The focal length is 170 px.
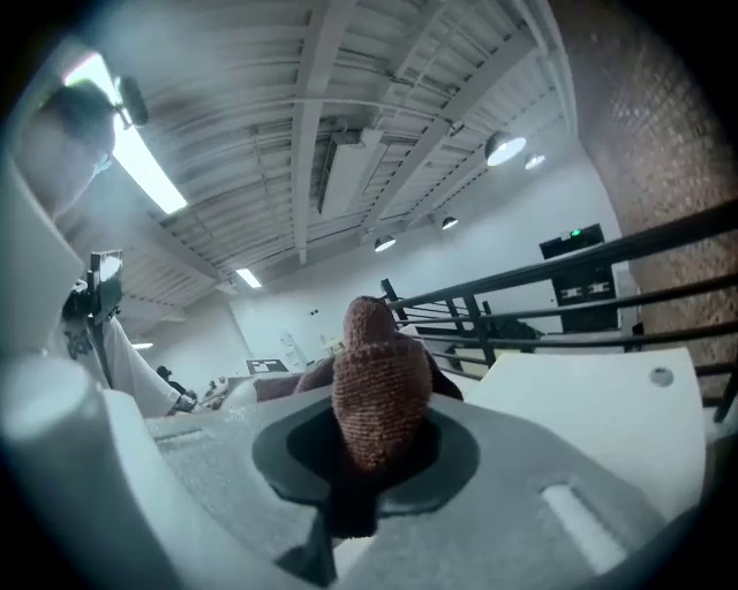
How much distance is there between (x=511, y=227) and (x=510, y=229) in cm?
8.2

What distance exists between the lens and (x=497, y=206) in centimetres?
437.5

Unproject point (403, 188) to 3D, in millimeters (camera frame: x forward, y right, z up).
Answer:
(3033, 621, 2115)

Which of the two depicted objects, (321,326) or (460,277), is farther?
(460,277)

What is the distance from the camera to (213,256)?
96.65 inches

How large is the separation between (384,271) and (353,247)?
123.9 centimetres

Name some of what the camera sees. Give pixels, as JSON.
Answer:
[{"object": "cloth", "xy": [375, 392]}]

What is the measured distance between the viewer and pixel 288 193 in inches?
86.78

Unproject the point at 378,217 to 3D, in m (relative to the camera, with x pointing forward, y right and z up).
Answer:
(3.911, 0.186, 1.900)

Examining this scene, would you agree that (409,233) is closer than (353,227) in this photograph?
No

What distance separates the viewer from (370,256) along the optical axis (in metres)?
5.391

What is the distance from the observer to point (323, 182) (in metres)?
2.104

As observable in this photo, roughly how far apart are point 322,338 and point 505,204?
6700 millimetres

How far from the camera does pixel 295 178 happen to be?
1743mm

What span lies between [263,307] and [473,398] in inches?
188.03

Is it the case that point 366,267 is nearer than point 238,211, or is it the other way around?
point 238,211

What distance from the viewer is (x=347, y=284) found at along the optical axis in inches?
198.36

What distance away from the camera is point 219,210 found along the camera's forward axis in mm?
1720
